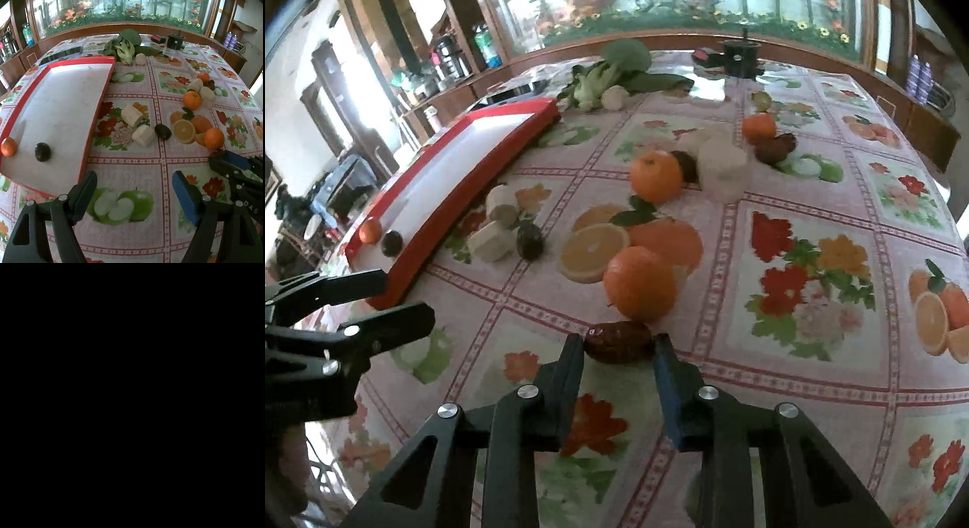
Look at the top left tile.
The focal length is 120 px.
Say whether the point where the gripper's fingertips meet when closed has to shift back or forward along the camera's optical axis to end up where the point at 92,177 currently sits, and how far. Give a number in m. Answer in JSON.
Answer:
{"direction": "back", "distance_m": 0.032}

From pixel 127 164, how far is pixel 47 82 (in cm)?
29.1

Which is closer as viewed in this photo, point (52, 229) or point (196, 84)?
point (52, 229)

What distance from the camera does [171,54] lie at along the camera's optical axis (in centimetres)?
35.8

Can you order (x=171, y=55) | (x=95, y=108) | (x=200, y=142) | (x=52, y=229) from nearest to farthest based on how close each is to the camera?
(x=52, y=229) < (x=200, y=142) < (x=95, y=108) < (x=171, y=55)

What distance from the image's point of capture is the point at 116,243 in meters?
0.102

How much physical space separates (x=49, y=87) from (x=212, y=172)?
1.236ft

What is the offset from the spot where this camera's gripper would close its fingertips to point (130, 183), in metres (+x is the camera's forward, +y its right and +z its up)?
(0.019, -0.004, -0.022)

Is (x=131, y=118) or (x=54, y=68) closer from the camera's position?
(x=131, y=118)

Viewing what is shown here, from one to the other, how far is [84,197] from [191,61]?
42.2 centimetres

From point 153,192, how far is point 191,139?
0.341 ft

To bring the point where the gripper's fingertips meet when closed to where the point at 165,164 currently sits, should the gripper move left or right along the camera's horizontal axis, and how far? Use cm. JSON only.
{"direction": "right", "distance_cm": 4.4}

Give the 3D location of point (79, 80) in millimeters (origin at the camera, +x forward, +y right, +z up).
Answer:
(251, -120, 117)

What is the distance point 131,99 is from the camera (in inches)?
8.71

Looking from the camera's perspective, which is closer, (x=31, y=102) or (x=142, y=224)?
(x=142, y=224)

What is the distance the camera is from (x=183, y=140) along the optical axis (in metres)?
0.183

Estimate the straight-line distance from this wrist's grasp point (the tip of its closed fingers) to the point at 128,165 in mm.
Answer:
32

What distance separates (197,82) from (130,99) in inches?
5.85

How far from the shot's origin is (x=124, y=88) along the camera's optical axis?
0.237m

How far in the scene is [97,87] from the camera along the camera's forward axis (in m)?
0.236

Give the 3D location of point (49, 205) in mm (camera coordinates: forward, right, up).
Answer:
(61, -58, -50)

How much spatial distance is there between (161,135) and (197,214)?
0.125 meters

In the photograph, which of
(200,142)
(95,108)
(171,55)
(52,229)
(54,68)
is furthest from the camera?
(171,55)

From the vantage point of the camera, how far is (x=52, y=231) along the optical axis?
0.100 m

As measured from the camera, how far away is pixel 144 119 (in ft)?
0.654

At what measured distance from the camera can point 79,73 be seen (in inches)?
10.51

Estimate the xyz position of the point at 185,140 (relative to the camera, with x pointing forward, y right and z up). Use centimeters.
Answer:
(18.3, 8.6, -1.3)
